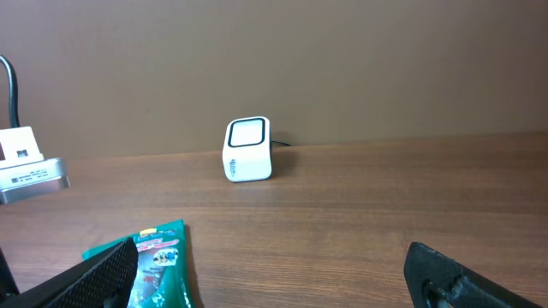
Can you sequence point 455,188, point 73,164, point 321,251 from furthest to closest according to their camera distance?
point 73,164 > point 455,188 > point 321,251

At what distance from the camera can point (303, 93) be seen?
1.916 ft

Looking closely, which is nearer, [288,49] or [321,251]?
[321,251]

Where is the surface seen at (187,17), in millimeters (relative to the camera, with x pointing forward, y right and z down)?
(558, -171, -274)

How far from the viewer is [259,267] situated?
0.332 metres

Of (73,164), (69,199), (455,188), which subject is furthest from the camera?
(73,164)

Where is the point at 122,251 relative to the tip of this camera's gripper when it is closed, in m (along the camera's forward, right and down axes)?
(-0.009, -0.046, -0.004)

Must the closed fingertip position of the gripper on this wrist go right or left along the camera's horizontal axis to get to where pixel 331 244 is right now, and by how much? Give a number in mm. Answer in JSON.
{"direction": "right", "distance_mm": 76}

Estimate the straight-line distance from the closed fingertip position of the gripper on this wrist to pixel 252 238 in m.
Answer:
0.299

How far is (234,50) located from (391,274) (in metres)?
0.484

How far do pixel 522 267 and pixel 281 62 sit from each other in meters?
0.475

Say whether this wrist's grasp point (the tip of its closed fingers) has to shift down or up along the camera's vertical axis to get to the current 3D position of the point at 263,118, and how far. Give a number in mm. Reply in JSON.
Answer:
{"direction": "up", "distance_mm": 106}

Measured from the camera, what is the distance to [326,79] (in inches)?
22.08

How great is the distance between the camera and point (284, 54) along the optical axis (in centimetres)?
55.5

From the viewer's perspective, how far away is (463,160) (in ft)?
1.560

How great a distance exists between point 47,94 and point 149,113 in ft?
0.945

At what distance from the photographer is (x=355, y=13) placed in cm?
49.8

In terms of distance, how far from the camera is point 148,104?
669 mm

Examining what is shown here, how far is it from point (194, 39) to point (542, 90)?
66.4cm

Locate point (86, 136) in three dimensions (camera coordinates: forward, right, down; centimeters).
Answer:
(75.2, -50.4, -4.5)

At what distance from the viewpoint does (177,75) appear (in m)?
0.619

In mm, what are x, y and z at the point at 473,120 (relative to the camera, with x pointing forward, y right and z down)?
(542, 397, -65)

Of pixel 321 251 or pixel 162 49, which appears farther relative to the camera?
pixel 162 49

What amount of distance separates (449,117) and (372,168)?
20.9cm

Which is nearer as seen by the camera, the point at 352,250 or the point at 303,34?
the point at 352,250

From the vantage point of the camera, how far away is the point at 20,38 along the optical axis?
0.653 m

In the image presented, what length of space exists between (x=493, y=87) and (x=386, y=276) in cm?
44.1
